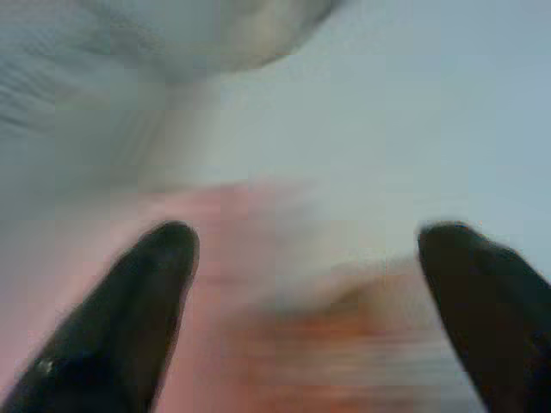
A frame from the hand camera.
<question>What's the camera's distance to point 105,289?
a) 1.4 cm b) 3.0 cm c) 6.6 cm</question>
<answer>c</answer>
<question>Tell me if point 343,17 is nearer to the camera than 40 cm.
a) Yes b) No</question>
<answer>b</answer>
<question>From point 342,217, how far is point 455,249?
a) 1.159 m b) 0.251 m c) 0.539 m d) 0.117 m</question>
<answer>b</answer>
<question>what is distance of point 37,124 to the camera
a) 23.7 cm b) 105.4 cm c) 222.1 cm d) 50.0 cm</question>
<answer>d</answer>
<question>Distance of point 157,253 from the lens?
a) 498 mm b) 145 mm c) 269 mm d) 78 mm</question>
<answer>d</answer>
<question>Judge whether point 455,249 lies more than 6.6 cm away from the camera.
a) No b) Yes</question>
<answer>b</answer>
